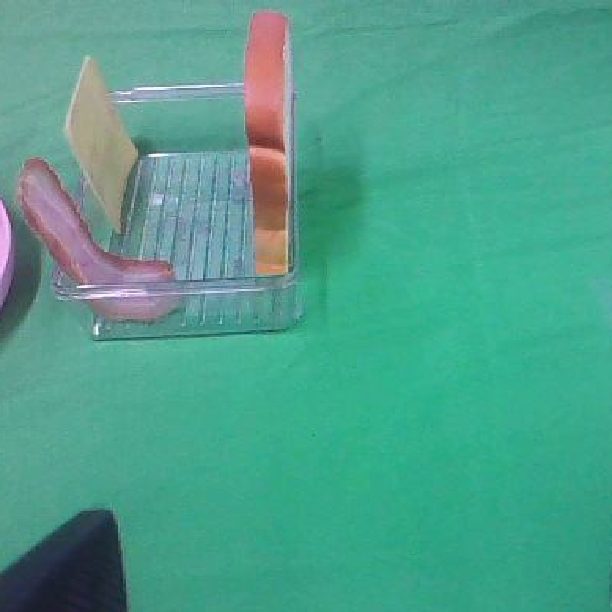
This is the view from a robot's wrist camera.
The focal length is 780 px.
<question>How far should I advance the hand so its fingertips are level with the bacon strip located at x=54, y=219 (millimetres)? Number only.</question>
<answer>326</answer>
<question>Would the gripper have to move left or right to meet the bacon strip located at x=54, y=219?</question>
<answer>left</answer>
